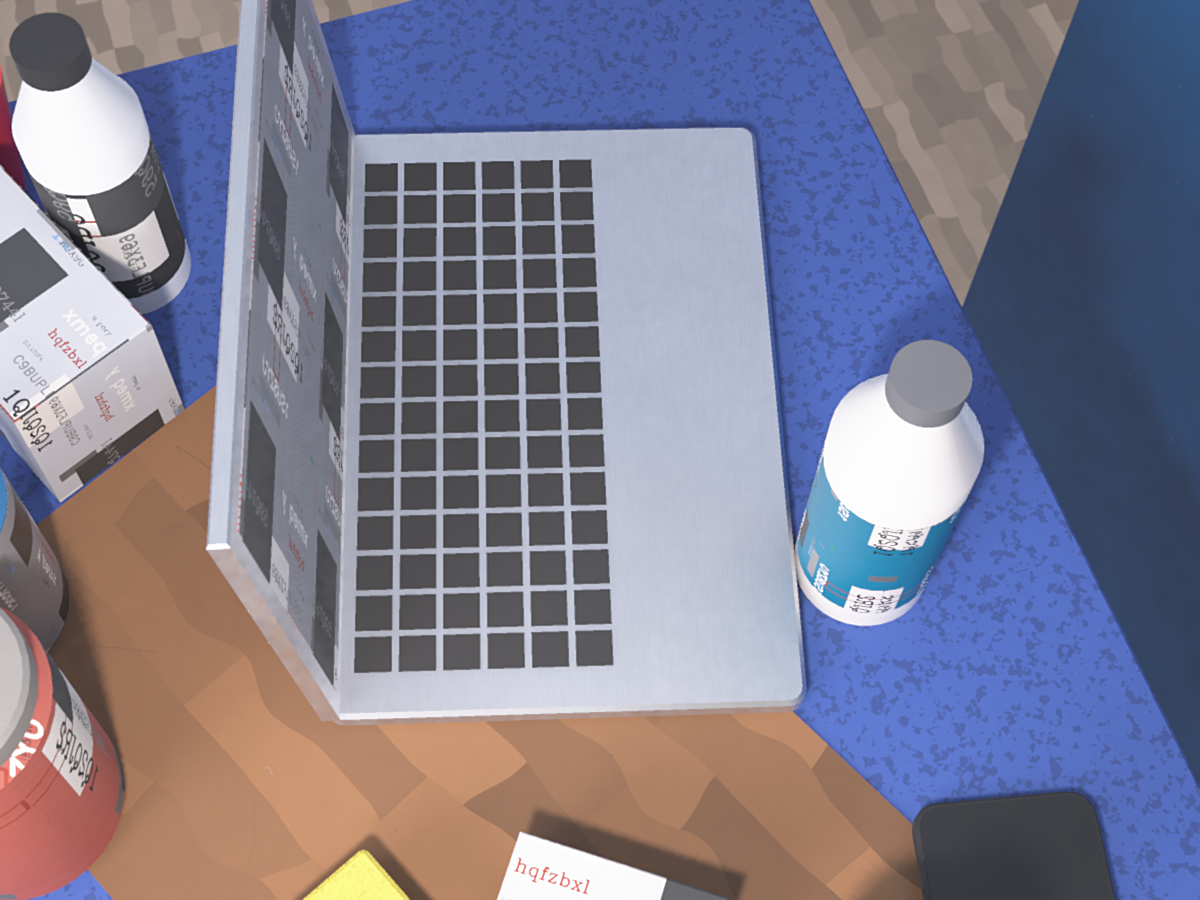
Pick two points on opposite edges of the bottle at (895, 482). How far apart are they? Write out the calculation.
Actual size ≈ 5.8 cm
Edges: (820, 457), (963, 505)
Apparent size = √((963 - 820)² + (505 - 457)²) = 151 px
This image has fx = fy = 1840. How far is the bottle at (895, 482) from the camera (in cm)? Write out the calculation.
Distance from the camera = focal length · actual size / apparent size = 1840 · 5.8 / 151 = 70.7 cm
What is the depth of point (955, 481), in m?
0.703
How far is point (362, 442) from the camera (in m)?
0.833
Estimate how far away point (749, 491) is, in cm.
82.7
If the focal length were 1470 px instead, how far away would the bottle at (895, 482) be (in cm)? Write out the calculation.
Distance from the camera = focal length · actual size / apparent size = 1470 · 5.8 / 151 = 56.5 cm
